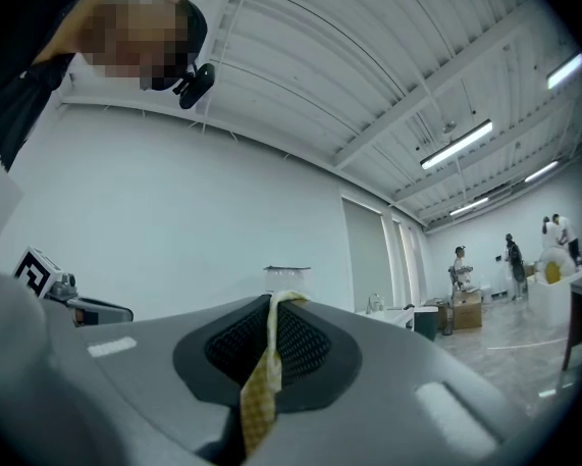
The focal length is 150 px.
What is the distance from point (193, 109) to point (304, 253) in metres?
1.822

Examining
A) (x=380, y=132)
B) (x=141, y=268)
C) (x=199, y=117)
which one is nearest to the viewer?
(x=141, y=268)

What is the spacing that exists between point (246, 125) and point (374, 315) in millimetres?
2547

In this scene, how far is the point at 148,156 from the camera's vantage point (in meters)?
0.986

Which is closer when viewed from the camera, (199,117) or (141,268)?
(141,268)

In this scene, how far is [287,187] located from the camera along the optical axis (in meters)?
1.691

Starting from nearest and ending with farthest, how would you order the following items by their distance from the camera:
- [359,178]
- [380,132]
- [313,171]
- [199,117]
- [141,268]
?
[141,268] < [199,117] < [380,132] < [313,171] < [359,178]

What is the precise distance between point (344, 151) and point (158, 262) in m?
2.332

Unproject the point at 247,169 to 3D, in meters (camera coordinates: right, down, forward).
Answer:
(-0.451, -0.657, 1.482)

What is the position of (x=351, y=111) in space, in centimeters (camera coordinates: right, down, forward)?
(68.7, -131.7, 137.1)

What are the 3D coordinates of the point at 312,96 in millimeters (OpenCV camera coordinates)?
(241, -1364, 1226)

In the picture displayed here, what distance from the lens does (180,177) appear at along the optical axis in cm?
111.3

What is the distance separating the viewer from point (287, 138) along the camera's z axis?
5.461 ft

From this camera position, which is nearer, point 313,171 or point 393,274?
point 313,171

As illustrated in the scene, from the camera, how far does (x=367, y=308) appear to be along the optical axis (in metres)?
1.728

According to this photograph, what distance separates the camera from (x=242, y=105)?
1.272 m

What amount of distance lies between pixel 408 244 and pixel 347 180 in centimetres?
227.5

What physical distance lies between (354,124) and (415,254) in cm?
341.9

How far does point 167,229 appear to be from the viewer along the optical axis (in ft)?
3.175

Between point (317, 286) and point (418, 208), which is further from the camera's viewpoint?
point (418, 208)

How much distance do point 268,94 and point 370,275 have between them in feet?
8.497

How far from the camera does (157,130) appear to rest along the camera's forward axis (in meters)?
1.070

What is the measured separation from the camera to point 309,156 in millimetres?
1788
